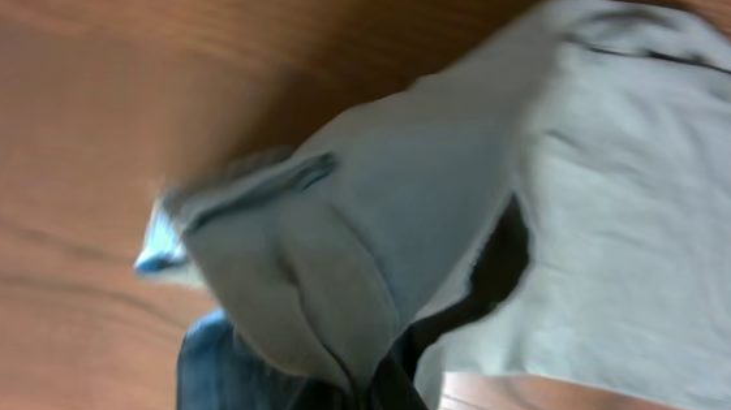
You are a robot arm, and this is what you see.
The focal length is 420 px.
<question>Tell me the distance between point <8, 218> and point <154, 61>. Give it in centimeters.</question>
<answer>about 21.5 cm</answer>
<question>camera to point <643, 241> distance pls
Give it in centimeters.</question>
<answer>about 33.7 cm</answer>
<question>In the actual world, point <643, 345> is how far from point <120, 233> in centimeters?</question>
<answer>about 47.3 cm</answer>
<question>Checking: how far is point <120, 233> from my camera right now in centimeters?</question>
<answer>about 38.2 cm</answer>
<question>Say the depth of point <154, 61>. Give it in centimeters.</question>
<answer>about 34.4 cm</answer>
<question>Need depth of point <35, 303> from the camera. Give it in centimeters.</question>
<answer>about 40.8 cm</answer>
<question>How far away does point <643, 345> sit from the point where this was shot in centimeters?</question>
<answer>about 36.2 cm</answer>
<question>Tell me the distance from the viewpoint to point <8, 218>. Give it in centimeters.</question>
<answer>about 38.9 cm</answer>
